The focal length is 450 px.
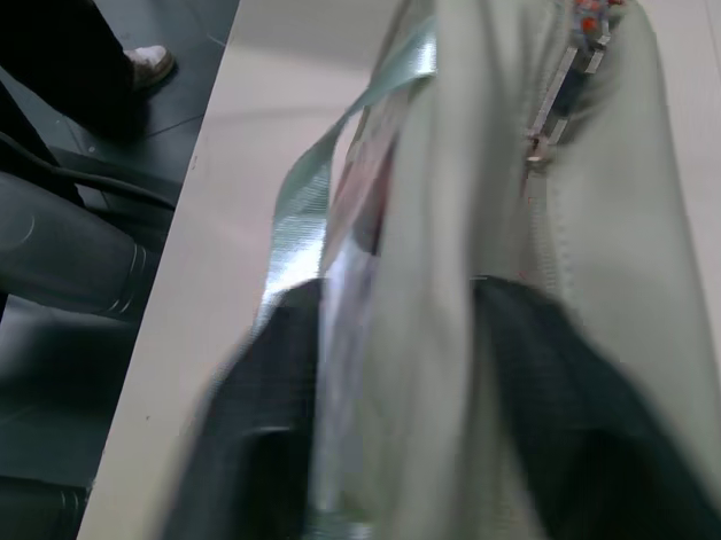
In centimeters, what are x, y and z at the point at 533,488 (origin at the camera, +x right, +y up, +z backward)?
(2.7, -3.4, -7.0)

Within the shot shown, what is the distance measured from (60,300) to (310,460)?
17.66 inches

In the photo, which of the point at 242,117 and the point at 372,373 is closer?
the point at 372,373

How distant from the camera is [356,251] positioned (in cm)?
10.8

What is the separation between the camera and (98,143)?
3.218 ft

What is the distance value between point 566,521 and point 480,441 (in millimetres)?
17

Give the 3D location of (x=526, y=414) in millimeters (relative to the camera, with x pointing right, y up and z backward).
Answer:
(25, -22, -69)

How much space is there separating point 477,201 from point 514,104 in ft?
0.089

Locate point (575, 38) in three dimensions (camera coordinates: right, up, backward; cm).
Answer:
(5.5, 5.9, -11.5)

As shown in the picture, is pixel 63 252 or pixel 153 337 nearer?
pixel 153 337

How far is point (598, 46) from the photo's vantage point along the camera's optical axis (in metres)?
0.116

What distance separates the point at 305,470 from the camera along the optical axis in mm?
67

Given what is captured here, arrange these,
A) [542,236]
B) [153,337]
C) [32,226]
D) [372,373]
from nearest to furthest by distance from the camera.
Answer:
[372,373], [542,236], [153,337], [32,226]

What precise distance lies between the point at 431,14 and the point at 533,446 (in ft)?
0.310

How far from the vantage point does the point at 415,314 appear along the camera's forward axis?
0.279 feet

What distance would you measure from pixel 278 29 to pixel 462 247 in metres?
0.281

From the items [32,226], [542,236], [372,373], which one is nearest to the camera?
[372,373]

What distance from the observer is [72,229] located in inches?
15.95

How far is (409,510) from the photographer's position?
0.075 meters

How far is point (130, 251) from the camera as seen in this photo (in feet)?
1.509

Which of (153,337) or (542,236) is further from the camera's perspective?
(153,337)

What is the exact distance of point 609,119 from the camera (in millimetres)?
115

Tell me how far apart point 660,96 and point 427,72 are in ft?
0.209
